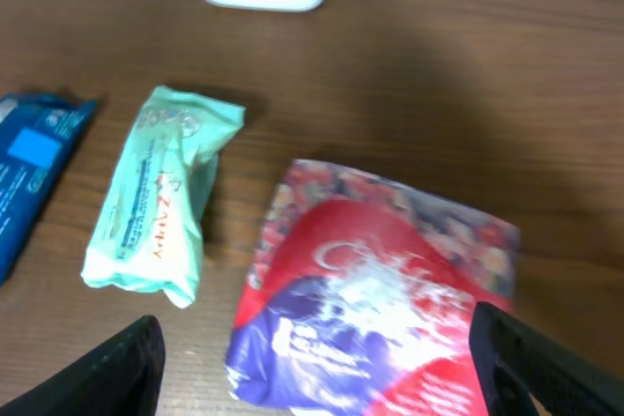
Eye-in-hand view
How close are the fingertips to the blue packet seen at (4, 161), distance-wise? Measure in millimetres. 211
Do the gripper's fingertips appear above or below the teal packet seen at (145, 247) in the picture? below
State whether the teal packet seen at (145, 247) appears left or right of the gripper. left
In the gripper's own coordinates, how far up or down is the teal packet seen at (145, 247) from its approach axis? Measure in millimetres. 27 down
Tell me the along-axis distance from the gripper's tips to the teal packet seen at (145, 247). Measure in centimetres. 9.2
